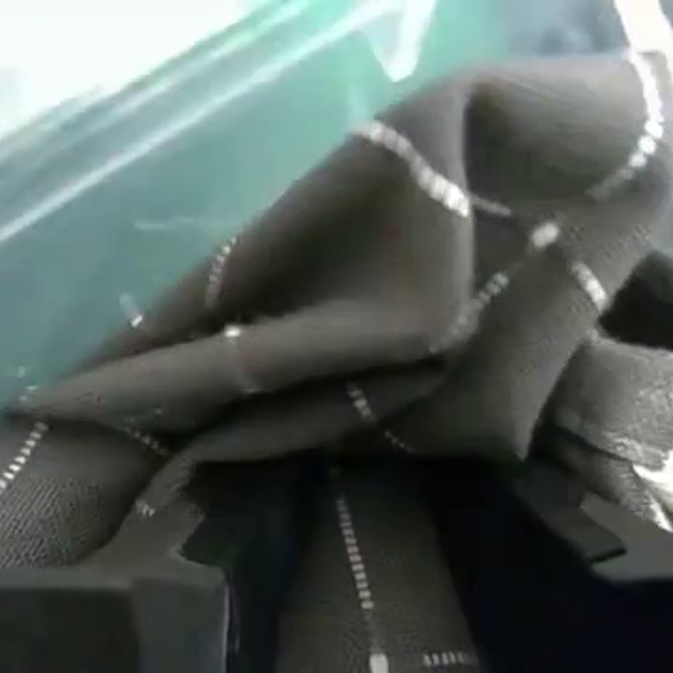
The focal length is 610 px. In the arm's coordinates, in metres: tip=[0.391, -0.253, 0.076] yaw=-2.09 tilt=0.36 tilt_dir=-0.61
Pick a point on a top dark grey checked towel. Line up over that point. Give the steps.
Top dark grey checked towel: pixel (354, 430)
Spot straight below the gripper: (365, 443)
Gap right in the picture ≈ -0.005 m
Gap up in the picture ≈ 0.005 m
Picture right, in the arm's axes = (cos(yaw), sin(yaw)) = (cos(-2.09), sin(-2.09)) = (-0.496, -0.868)
Picture up, in the arm's axes = (-sin(yaw), cos(yaw)) = (0.868, -0.496)
Move = gap right × picture right + gap up × picture up = -0.005 × (-0.496, -0.868) + 0.005 × (0.868, -0.496) = (0.007, 0.002) m
Target = tip + move = (0.391, -0.253) + (0.007, 0.002) = (0.398, -0.251) m
Length of the move = √(0.007² + 0.002²) = 0.007 m
Lined up already (within 0.02 m)? 0.007 < 0.02, so yes
